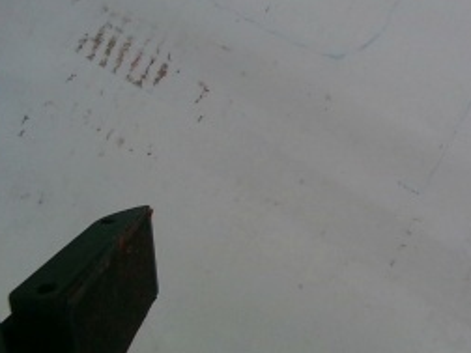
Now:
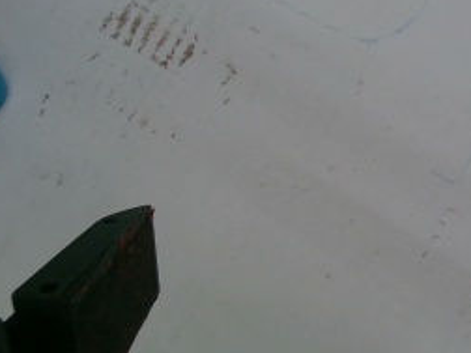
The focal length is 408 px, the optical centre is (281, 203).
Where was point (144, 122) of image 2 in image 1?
[121, 141]
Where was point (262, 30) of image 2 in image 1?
[233, 49]
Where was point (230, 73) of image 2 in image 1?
[203, 92]
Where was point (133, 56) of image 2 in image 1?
[109, 77]
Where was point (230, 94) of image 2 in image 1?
[204, 111]
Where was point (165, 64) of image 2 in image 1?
[140, 84]
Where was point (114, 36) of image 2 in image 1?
[90, 57]
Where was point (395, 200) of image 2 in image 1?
[363, 211]
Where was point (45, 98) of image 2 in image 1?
[24, 119]
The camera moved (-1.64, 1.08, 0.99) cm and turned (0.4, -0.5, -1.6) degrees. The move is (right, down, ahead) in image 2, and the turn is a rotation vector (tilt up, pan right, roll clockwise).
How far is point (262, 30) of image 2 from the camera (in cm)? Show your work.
In image 1: (233, 49)
Lens distortion: small
With the camera's turn undone = (233, 49) rotated by (-0.4, 0.5, 1.6) degrees = (241, 51)
Disparity in x = 241 - 262 = -21 px
Pixels from centre = 241 - 281 = -40 px
Depth = (focal length · move right - pixels from centre · move ahead) / disparity = (408 · (-1.64) - (-40) · 0.99) / (-21) = (-669.12 - (-39.6)) / (-21) = -629.52 / (-21) = 30.0 cm
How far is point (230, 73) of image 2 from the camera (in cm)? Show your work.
In image 1: (203, 92)
Lens distortion: small
With the camera's turn undone = (203, 92) rotated by (-0.4, 0.5, 1.6) degrees = (210, 93)
Disparity in x = 210 - 230 = -20 px
Pixels from centre = 210 - 281 = -71 px
Depth = (focal length · move right - pixels from centre · move ahead) / disparity = (408 · (-1.64) - (-71) · 0.99) / (-20) = (-669.12 - (-70.29)) / (-20) = -598.83 / (-20) = 29.9 cm
